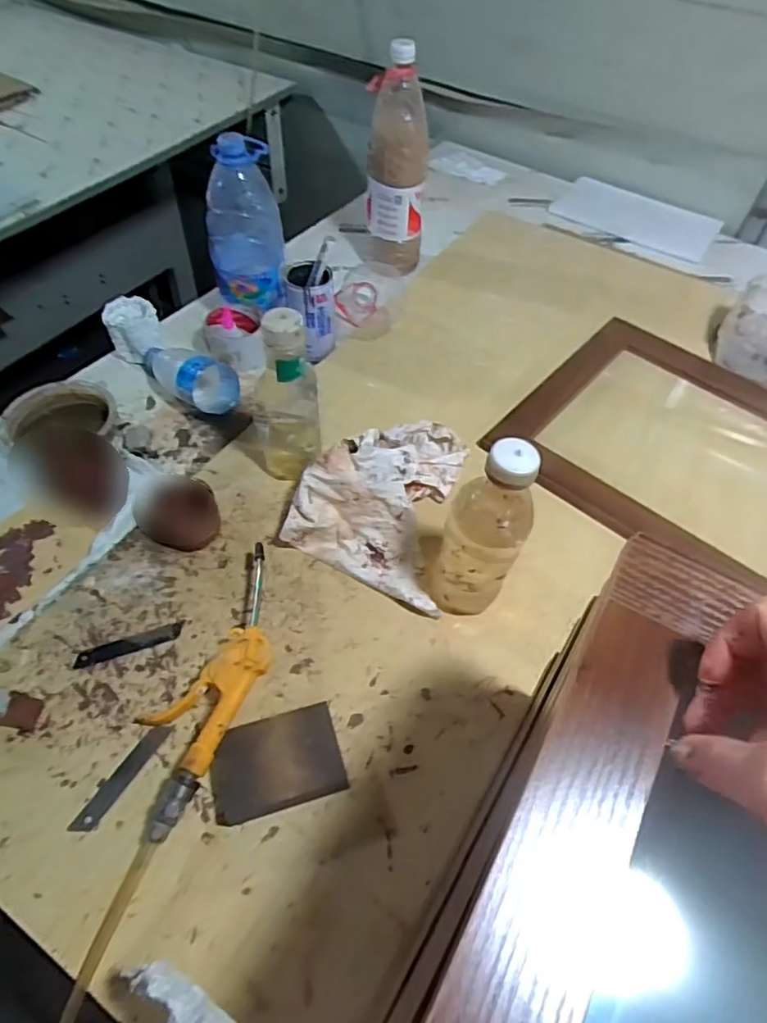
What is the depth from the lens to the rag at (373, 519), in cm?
65.5
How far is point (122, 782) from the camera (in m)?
0.495
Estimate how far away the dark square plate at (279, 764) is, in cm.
49.5
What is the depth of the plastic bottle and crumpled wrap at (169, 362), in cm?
78.7
